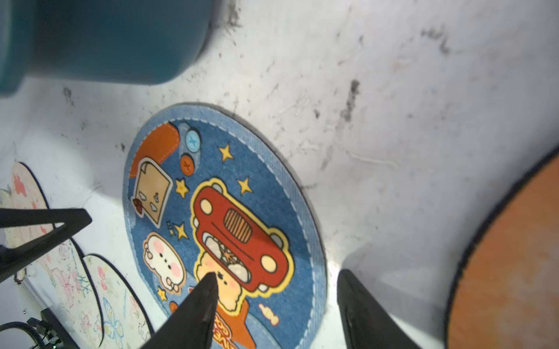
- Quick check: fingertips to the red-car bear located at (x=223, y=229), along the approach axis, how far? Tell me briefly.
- 1.4 in along the approach axis.
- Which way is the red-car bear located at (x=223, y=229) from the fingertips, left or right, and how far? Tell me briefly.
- Roughly 1.4 in to the left.
